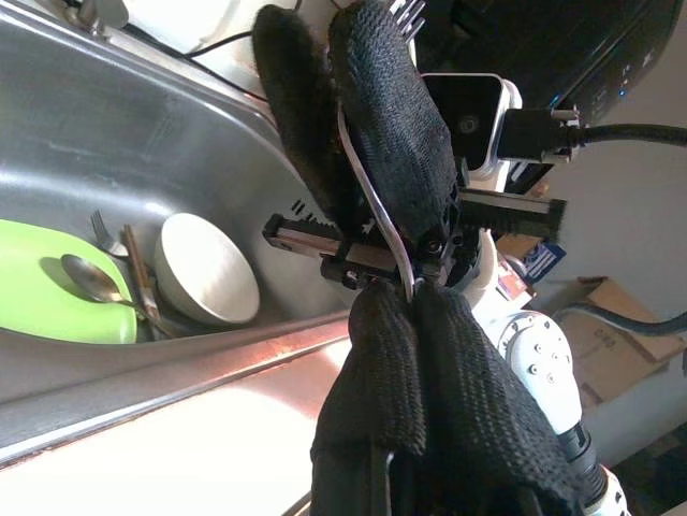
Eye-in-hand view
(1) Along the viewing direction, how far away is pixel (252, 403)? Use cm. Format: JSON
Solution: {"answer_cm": 24.5}
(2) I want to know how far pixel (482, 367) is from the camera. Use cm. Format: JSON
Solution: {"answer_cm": 6.6}
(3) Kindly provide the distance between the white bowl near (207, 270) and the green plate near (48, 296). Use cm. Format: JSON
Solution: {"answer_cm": 19.6}
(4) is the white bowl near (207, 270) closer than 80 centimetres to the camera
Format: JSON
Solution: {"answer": true}
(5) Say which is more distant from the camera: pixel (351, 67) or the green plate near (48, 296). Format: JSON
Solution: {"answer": "green plate near (48, 296)"}
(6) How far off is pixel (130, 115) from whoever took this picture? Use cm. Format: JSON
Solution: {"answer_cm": 51.5}
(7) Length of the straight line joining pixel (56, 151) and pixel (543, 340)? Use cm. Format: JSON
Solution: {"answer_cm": 53.4}
